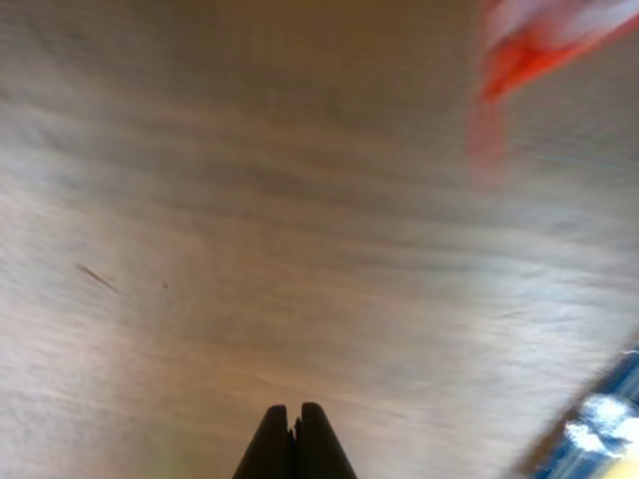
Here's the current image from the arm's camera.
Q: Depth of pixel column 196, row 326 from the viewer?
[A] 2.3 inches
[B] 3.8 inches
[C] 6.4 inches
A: C
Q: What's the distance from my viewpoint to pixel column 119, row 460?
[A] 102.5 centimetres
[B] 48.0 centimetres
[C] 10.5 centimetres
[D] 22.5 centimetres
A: D
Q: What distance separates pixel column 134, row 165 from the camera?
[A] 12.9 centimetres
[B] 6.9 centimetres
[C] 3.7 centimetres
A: A
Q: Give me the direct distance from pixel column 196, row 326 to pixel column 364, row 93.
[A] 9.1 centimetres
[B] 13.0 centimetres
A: A
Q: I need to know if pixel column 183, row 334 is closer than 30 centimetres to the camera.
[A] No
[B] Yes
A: B
